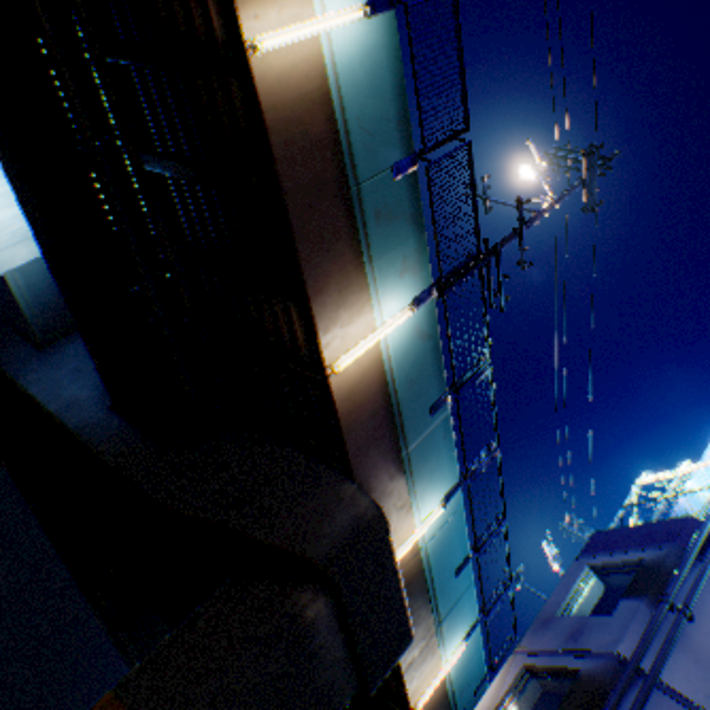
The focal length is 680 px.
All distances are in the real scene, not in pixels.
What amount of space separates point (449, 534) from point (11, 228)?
455 inches

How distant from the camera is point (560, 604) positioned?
17.7 meters

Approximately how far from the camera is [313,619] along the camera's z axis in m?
11.9

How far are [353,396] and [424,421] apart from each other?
89.6 inches

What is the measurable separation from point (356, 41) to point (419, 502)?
9.17 metres

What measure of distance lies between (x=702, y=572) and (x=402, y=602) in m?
6.66

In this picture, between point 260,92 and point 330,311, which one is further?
point 330,311

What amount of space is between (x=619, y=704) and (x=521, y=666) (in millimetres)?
3380

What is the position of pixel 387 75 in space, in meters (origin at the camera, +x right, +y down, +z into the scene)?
(0.48, -4.12, 9.51)

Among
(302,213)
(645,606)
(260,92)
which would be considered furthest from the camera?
(645,606)

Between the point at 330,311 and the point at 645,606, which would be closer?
the point at 330,311

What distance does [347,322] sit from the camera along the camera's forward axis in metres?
11.0

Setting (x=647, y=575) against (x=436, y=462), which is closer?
(x=436, y=462)

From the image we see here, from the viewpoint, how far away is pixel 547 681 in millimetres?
16547

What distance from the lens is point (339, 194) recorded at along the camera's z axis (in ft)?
32.2

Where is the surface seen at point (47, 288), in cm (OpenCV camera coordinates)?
(-682, -173, 1701)

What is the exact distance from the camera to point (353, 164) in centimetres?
977

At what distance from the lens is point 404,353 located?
40.3 ft

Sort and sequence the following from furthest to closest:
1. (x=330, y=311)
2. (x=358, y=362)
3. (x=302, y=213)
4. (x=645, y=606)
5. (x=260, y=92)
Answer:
(x=645, y=606) > (x=358, y=362) > (x=330, y=311) > (x=302, y=213) > (x=260, y=92)

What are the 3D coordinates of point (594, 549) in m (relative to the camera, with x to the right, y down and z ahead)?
(6.55, 5.12, 18.75)

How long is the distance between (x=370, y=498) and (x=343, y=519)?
57 cm

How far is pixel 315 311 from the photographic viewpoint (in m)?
10.4

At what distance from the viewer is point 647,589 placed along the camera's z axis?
50.1ft
